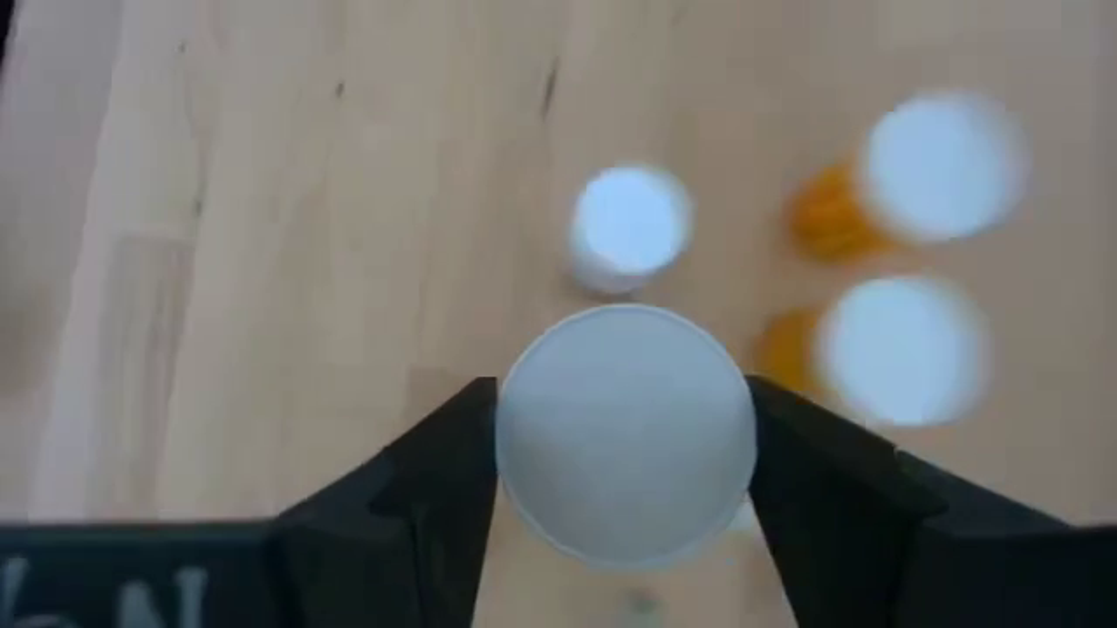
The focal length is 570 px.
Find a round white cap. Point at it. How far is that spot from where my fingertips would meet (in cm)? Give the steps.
Where the fingertips would meet: pixel (611, 412), depth ≈ 10.9 cm
Round white cap: pixel (625, 433), depth ≈ 8.8 cm
Ahead = object depth − fingertip depth = 8.8 − 10.9 = -2.1 cm
Right of the fingertips ≈ 0.0 cm
Down from the fingertips ≈ 0.0 cm
Straight-line distance = √(ahead² + right² + down²) = √((-2.1)² + 0.0² + 0.0²) = 2.1 cm
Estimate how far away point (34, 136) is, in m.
0.22
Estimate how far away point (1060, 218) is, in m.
0.23
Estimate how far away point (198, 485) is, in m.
0.21
